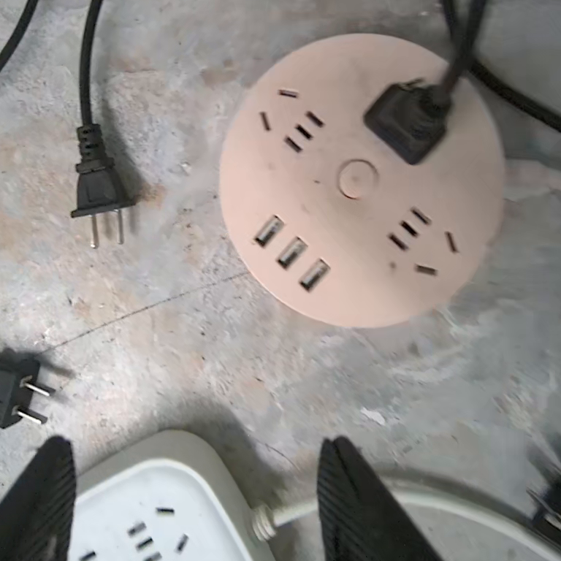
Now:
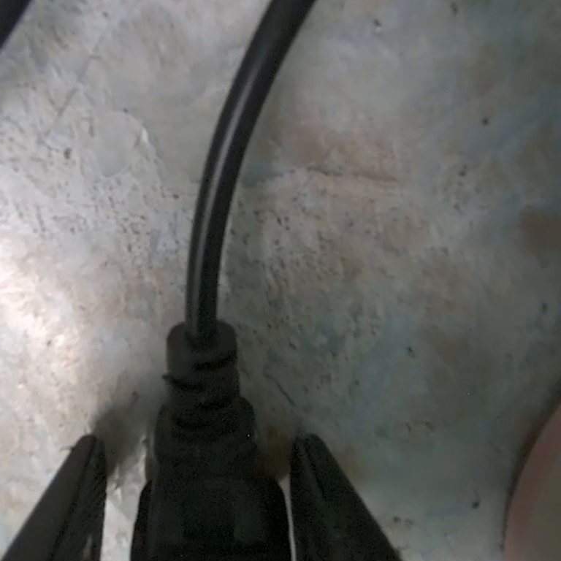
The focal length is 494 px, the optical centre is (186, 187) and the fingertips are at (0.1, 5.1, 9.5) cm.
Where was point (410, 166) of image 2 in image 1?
[158, 64]
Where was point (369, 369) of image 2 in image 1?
[160, 144]
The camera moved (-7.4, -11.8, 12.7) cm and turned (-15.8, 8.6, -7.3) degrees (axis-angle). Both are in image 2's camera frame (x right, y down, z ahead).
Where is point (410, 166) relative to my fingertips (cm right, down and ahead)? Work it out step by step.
In image 1: (158, 64)
Lens distortion: small
With the camera's turn undone = (158, 64) rotated by (15.8, -8.6, 7.3) degrees = (102, -108)
Disparity in x = 102 - 410 = -308 px
Pixels from centre = 102 - 186 = -84 px
Depth = (focal length * move right - pixels from centre * move ahead) / disparity = (494 * (-7.4) - (-84) * 12.7) / (-308) = (-3655.6 - (-1066.8)) / (-308) = -2588.8 / (-308) = 8.4 cm
Right of the camera = (x - centre x) * depth / focal length = (410 - 186) * 8.4 / 494 = 3.8 cm
Down from the camera = (y - centre y) * depth / focal length = (166 - 187) * 8.4 / 494 = -0.4 cm
From the fingertips = (right, down, depth) - fingertips = (3.8, -0.4, 8.4) - (0.1, 5.1, 9.5) = (3.7, -5.5, -1.1) cm
If I closed now, would that point be between the fingertips? no
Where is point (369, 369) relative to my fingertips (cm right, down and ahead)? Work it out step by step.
In image 1: (160, 144)
Lens distortion: small
With the camera's turn undone = (160, 144) rotated by (15.8, -8.6, 7.3) degrees = (95, -11)
Disparity in y = -11 - 369 = -380 px
Pixels from centre = -11 - 187 = -198 px
Depth = (focal length * move down - pixels from centre * move ahead) / disparity = (494 * (-11.8) - (-198) * 12.7) / (-380) = (-5829.2 - (-2514.6)) / (-380) = -3314.6 / (-380) = 8.7 cm
Right of the camera ~ 3.2 cm
Down from the camera ~ 3.0 cm
From the fingertips = (right, down, depth) - fingertips = (3.2, 3.0, 8.7) - (0.1, 5.1, 9.5) = (3.1, -2.1, -0.8) cm
If I closed now, would that point be between the fingertips? no
